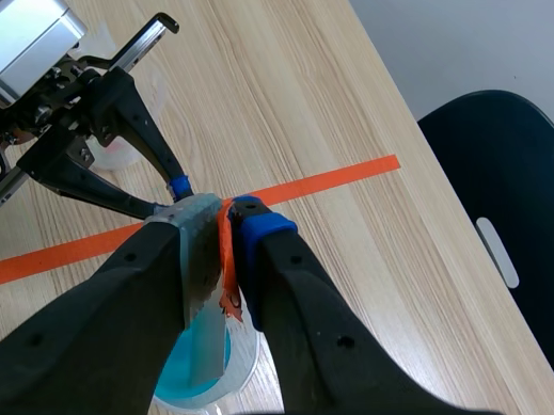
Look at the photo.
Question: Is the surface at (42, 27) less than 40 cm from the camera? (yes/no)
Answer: Yes.

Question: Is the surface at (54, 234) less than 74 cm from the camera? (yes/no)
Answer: Yes.

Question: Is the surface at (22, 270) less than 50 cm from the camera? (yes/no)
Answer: Yes.

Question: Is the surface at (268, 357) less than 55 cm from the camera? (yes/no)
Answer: Yes.

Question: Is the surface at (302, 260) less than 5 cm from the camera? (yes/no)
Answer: No.

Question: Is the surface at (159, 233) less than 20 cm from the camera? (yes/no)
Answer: Yes.

